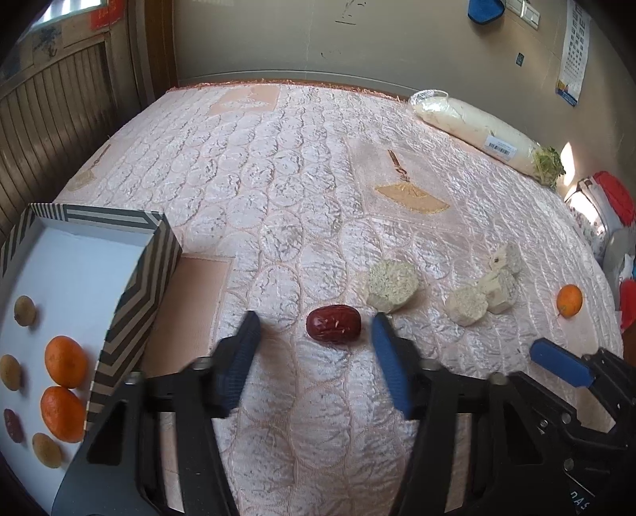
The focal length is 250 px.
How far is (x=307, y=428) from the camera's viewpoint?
9.8cm

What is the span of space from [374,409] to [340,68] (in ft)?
2.33

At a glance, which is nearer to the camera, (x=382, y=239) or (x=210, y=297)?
(x=210, y=297)

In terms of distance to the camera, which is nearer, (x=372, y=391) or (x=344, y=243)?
(x=372, y=391)

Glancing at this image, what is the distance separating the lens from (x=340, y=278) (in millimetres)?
150

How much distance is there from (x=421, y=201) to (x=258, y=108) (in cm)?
25.3

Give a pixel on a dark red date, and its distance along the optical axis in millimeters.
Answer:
[332, 328], 115 millimeters

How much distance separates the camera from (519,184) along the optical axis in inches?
10.81

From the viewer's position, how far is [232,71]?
49.6cm

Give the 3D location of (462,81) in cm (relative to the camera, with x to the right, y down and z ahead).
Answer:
(43.9, -53.0, 48.0)

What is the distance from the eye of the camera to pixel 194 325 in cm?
12.1

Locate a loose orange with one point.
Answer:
(569,301)

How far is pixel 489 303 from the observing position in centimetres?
14.3

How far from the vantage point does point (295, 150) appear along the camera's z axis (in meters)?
0.23

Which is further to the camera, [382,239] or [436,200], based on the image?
[436,200]

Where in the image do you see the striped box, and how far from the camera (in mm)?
(135,286), 96 mm

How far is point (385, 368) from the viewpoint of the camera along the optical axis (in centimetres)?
9.5

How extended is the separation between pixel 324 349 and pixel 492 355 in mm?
117

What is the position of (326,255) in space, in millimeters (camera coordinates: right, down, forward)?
(8, -3, 159)

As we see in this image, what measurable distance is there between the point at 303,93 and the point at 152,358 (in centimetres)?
41.8
